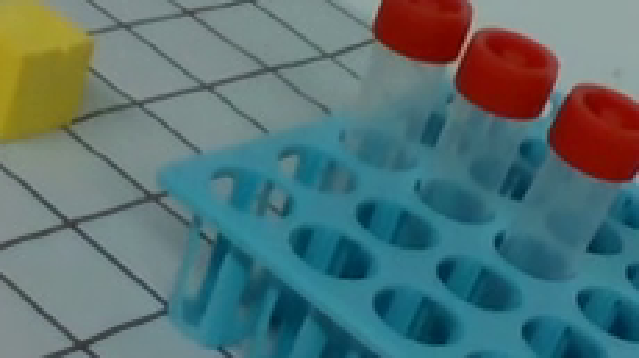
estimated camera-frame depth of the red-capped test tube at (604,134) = 0.48 m.
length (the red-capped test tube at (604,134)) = 0.06 m.
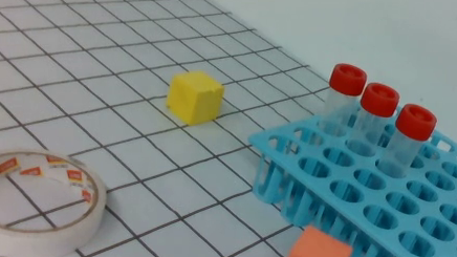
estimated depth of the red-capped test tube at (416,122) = 0.48 m.
